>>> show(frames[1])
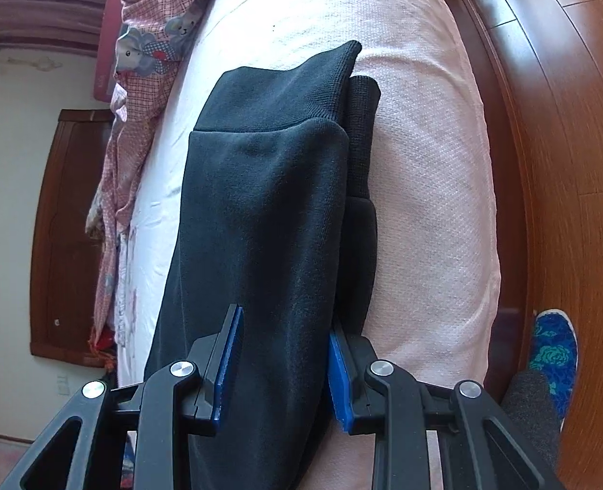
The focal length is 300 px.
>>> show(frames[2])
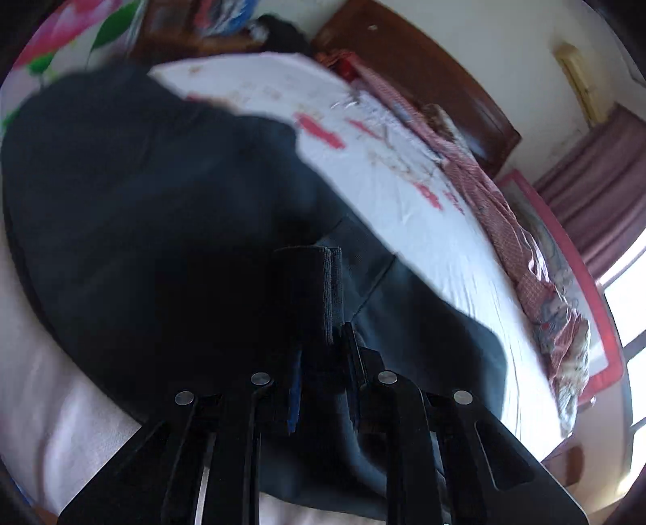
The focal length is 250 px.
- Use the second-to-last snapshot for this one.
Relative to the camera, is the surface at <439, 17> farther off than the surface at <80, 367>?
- No
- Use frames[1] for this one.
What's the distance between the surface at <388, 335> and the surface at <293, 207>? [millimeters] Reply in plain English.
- The surface at <293, 207> lies at a distance from the surface at <388, 335> of about 65 mm.
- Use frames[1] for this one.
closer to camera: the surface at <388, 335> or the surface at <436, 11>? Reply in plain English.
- Of the surface at <388, 335> and the surface at <436, 11>, the camera is closer to the surface at <388, 335>.
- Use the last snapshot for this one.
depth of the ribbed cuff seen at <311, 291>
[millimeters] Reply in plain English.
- From where the picture was taken, the ribbed cuff seen at <311, 291> is about 115 mm away.
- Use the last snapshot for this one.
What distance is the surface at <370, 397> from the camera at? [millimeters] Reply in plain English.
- The camera's distance to the surface at <370, 397> comes out to 71 mm.
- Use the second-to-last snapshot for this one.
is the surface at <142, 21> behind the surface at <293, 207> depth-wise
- Yes
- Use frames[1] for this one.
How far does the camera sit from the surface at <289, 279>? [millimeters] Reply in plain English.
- The surface at <289, 279> has a depth from the camera of 113 mm.
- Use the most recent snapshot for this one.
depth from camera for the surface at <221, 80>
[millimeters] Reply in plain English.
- The surface at <221, 80> has a depth from the camera of 318 mm.
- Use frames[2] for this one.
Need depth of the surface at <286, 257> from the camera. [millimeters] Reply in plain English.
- The surface at <286, 257> is at a depth of 118 mm.
